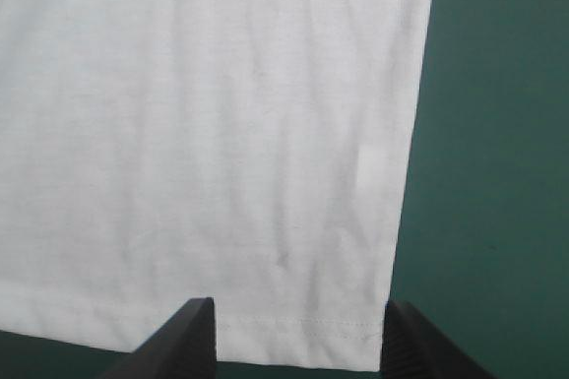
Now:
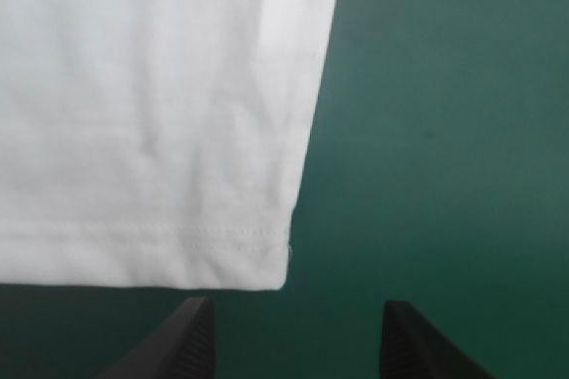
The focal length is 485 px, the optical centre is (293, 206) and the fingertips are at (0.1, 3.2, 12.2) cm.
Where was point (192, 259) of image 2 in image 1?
[312, 344]
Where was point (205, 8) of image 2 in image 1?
[320, 166]
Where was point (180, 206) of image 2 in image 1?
[303, 303]
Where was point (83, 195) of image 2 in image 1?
[239, 295]
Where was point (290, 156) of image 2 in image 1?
[381, 265]
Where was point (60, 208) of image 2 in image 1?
[225, 304]
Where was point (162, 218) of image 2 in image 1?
[291, 312]
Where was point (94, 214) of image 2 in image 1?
[247, 309]
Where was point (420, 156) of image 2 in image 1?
[486, 263]
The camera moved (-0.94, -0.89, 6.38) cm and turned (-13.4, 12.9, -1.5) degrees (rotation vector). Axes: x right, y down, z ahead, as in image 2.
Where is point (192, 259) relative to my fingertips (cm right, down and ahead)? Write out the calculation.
Same point in image 1: (312, 344)
Lens distortion: small
Corrected for the turn = (312, 344) rotated by (13.4, -12.9, 1.5) degrees = (201, 227)
Parallax in y = 227 − 259 = -32 px
Pixels from centre = 227 − 206 = 21 px
Depth = (focal length × move down − pixels from centre × move ahead) / parallax = (485 × (-0.89) − 21 × 6.38) / (-32) = (-431.65 − 133.98) / (-32) = -565.63 / (-32) = 17.7 cm
Right of the camera = (x − centre x) × depth / focal length = (192 − 293) × 17.7 / 485 = -3.7 cm
Down from the camera = (y − centre y) × depth / focal length = (259 − 206) × 17.7 / 485 = 1.9 cm
Offset = (right, down, depth) − fingertips = (-3.7, 1.9, 17.7) − (0.1, 3.2, 12.2) = (-3.8, -1.3, 5.5) cm
Would the fingertips close on that exact spot? no
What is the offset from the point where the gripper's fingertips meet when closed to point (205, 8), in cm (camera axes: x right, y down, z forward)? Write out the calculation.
Same point in image 1: (320, 166)
Lens distortion: small
Corrected for the turn = (320, 166) rotated by (13.4, -12.9, 1.5) degrees = (211, 45)
Parallax in y = 45 − 8 = 37 px
Pixels from centre = 45 − 206 = -161 px
Depth = (focal length × move down − pixels from centre × move ahead) / parallax = (485 × (-0.89) − (-161) × 6.38) / 37 = (-431.65 − (-1027.18)) / 37 = 595.53 / 37 = 16.1 cm
Right of the camera = (x − centre x) × depth / focal length = (205 − 293) × 16.1 / 485 = -2.9 cm
Down from the camera = (y − centre y) × depth / focal length = (8 − 206) × 16.1 / 485 = -6.6 cm
Offset = (right, down, depth) − fingertips = (-2.9, -6.6, 16.1) − (0.1, 3.2, 12.2) = (-3.0, -9.8, 3.9) cm
Would the fingertips close on that exact spot? no
